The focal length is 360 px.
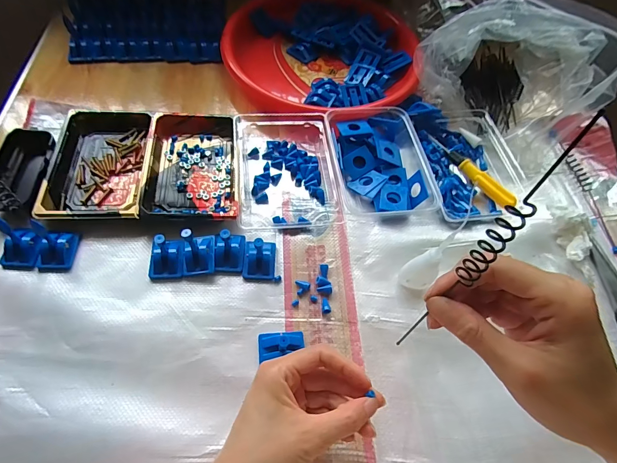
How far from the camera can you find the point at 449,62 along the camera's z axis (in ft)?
1.724

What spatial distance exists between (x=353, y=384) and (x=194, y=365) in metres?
0.150

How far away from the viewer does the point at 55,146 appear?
0.423 m

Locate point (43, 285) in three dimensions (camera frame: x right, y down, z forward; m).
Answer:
(-0.272, 0.055, 0.355)

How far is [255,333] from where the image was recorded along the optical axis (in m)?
0.354

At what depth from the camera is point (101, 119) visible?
46.0cm

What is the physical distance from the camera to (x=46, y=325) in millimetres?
336

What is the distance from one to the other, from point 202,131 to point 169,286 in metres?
0.222

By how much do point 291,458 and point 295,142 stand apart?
368mm

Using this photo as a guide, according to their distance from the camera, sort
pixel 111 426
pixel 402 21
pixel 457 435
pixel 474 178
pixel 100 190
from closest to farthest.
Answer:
pixel 111 426, pixel 457 435, pixel 100 190, pixel 474 178, pixel 402 21

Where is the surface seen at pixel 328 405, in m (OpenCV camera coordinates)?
(0.015, 0.139, 0.290)

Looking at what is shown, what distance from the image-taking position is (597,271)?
1.421 feet

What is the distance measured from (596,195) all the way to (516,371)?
417 millimetres

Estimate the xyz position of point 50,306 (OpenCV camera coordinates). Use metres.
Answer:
(-0.257, 0.075, 0.345)

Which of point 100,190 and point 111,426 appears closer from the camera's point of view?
point 111,426

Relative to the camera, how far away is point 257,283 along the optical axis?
38.1 cm

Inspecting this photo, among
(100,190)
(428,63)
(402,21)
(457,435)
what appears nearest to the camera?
(457,435)

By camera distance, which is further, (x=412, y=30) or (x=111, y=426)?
(x=412, y=30)

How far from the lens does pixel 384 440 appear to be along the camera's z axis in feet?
1.052

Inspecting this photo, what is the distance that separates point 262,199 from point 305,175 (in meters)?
0.066

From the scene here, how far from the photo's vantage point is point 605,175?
1.708 feet

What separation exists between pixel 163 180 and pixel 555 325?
40.4cm

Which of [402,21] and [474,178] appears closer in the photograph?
[474,178]
